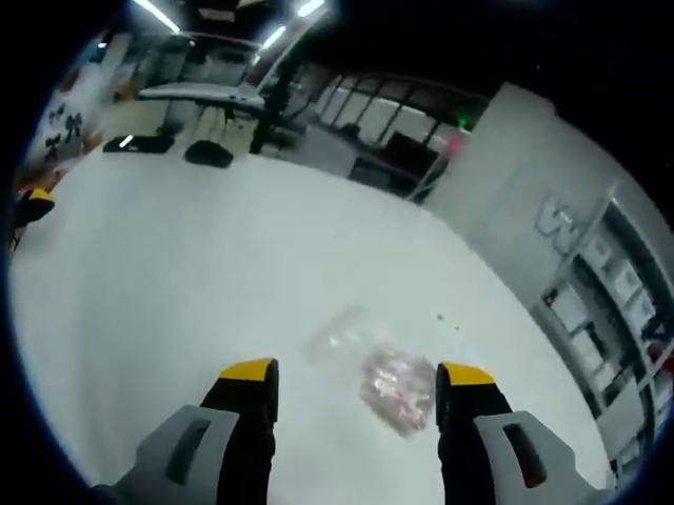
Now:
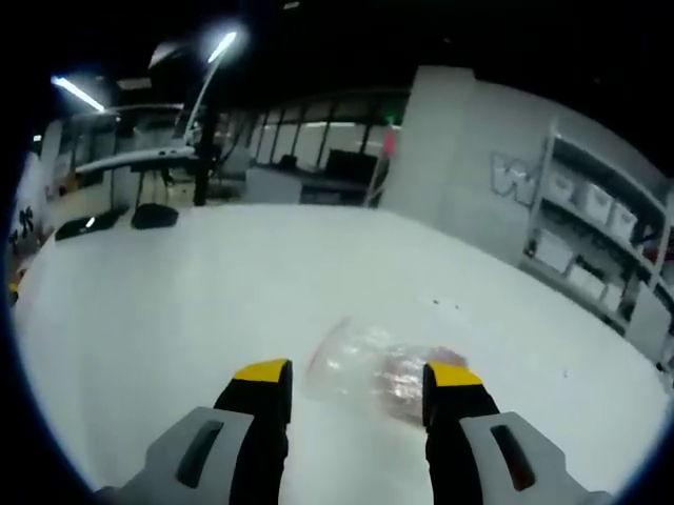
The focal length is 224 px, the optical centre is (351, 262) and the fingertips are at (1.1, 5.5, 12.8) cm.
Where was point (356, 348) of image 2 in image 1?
[357, 336]
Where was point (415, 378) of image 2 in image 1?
[395, 378]
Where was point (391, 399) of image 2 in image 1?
[370, 388]
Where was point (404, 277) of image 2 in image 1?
[423, 284]
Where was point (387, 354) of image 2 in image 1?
[381, 349]
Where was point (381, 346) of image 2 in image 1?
[379, 342]
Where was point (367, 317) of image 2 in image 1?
[376, 311]
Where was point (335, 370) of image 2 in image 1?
[334, 349]
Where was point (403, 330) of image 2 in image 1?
[405, 335]
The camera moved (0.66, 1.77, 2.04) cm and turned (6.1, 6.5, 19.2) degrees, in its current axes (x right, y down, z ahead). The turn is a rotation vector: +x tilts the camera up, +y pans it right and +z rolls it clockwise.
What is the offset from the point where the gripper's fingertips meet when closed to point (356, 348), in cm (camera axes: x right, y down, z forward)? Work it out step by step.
In image 1: (357, 336)
Lens distortion: too large to triangulate
Estimated depth: about 17.8 cm
Right of the camera: about 0.4 cm
Down from the camera: about 7.2 cm
Offset = (right, down, depth) - fingertips = (0.4, 7.2, 17.8) - (1.1, 5.5, 12.8) = (-0.7, 1.7, 5.0) cm
Between the fingers? no
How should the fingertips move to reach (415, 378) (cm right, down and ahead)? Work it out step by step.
In image 1: (395, 378)
Lens distortion: too large to triangulate
Estimated depth: about 14.9 cm
Right of the camera: about 4.9 cm
Down from the camera: about 8.8 cm
Offset = (right, down, depth) - fingertips = (4.9, 8.8, 14.9) - (1.1, 5.5, 12.8) = (3.8, 3.3, 2.1) cm
Between the fingers? no
